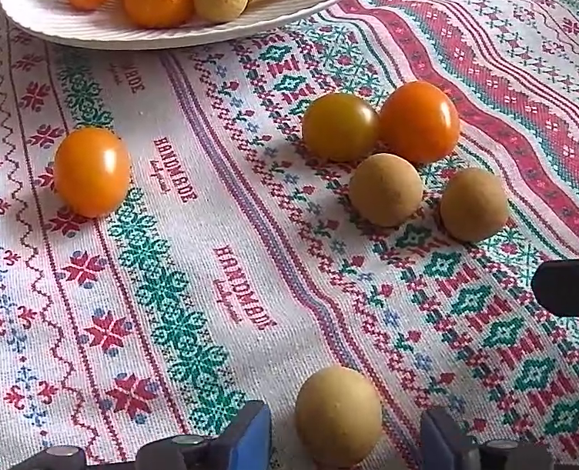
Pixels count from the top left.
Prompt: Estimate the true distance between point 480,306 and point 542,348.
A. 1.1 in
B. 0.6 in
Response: A.

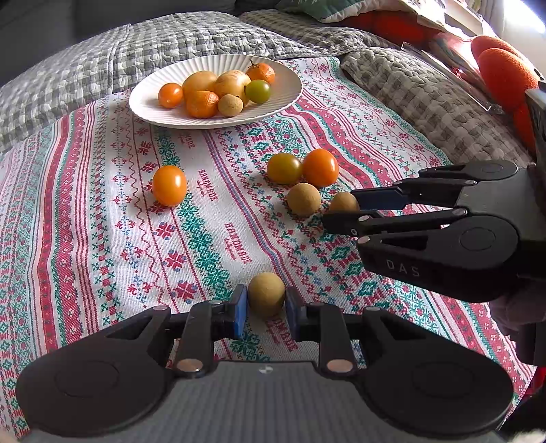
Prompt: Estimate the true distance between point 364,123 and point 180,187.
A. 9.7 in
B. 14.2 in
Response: A.

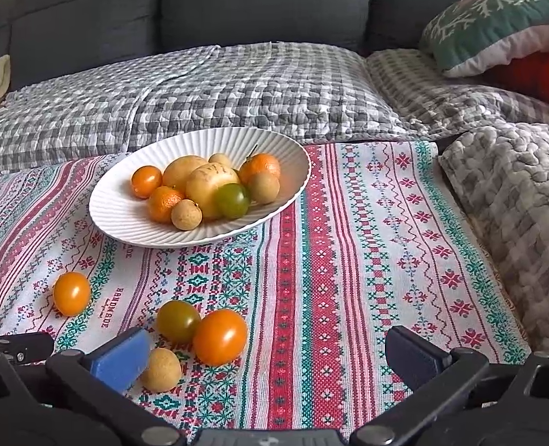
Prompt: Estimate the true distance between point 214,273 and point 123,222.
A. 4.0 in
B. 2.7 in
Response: A.

